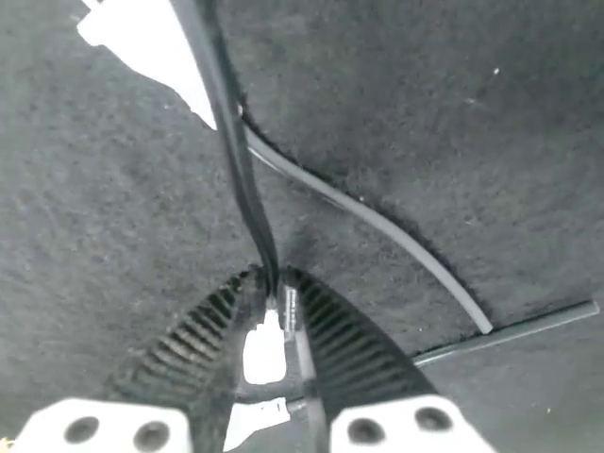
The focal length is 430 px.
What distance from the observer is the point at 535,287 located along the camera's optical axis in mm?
157

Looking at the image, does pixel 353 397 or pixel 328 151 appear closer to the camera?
pixel 353 397

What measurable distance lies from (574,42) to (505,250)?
0.219 ft

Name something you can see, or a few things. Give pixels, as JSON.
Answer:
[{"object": "white held plug", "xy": [264, 350]}]

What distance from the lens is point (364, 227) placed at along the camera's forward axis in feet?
0.454

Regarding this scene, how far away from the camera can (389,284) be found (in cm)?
15.4

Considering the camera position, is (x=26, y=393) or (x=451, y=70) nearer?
(x=451, y=70)

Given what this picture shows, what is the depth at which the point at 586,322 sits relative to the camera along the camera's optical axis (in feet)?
0.556

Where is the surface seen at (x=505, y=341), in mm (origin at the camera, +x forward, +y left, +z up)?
(174, -84, -49)

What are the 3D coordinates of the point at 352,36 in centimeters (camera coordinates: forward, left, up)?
(10.4, -1.3, 4.5)

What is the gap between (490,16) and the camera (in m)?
0.103

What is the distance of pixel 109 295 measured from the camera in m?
0.154

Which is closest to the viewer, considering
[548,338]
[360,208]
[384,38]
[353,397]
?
[353,397]

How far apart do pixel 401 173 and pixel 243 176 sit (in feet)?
0.153

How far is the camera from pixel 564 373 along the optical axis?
189 millimetres

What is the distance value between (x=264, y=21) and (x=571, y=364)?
18.7cm

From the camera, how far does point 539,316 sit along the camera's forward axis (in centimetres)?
16.7

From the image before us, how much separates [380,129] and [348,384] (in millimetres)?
68
